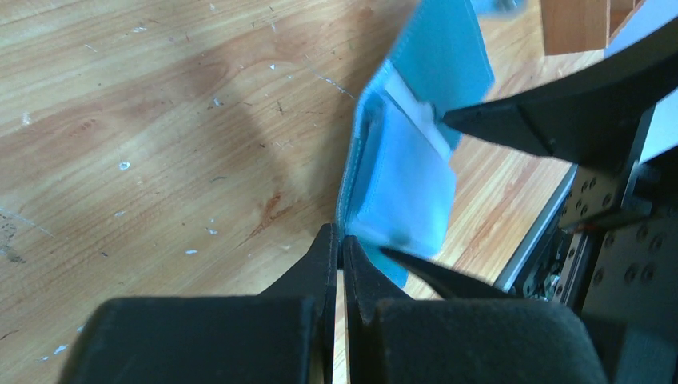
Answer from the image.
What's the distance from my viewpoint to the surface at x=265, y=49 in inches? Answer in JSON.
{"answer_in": 5.6}

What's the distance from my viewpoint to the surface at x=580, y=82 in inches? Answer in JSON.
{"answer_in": 5.7}

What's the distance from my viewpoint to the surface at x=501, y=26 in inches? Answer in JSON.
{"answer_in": 10.5}

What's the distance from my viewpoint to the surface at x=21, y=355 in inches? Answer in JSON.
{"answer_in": 4.2}

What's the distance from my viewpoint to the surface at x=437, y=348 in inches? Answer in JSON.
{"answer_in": 1.3}

